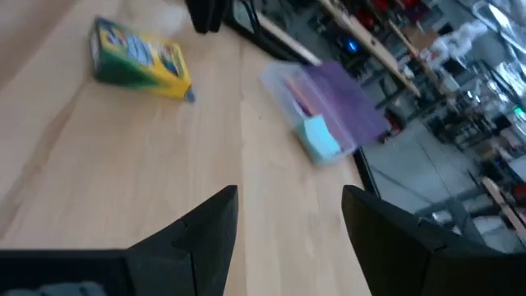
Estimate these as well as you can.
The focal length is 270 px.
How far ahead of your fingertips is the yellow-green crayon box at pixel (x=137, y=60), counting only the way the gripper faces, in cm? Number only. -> 20.2
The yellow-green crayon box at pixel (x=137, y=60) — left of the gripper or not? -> Yes.
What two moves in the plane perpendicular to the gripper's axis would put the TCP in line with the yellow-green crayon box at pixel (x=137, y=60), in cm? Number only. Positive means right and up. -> [-14.6, 4.5]
